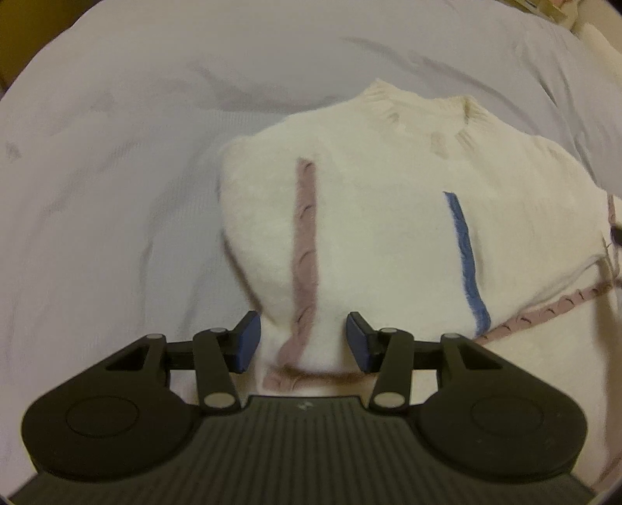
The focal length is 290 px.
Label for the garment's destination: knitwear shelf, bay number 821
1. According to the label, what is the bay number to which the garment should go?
The garment should go to bay number 821.
2. For this image, determine the depth of the grey bedsheet seen at column 116, row 175.
Roughly 0.204 m.
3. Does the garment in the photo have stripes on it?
Yes, the garment has stripes on it.
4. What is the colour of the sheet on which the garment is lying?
Pale grey
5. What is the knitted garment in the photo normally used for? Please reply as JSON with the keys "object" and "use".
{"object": "sweater", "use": "worn on the upper body for warmth"}
